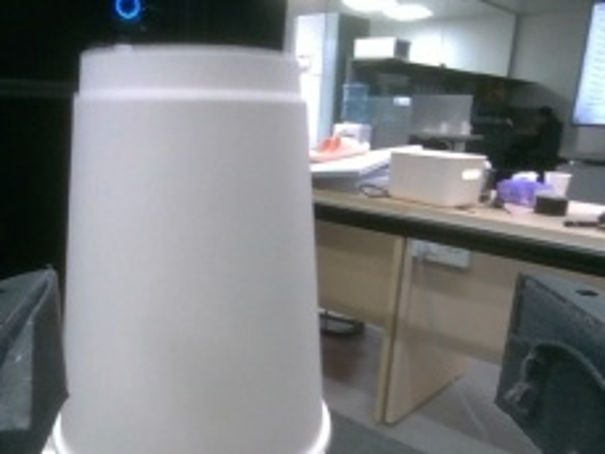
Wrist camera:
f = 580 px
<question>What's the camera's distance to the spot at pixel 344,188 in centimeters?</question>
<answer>191 centimetres</answer>
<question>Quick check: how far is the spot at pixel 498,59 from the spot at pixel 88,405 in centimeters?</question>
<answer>529 centimetres</answer>
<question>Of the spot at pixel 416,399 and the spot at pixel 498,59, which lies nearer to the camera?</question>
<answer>The spot at pixel 416,399</answer>
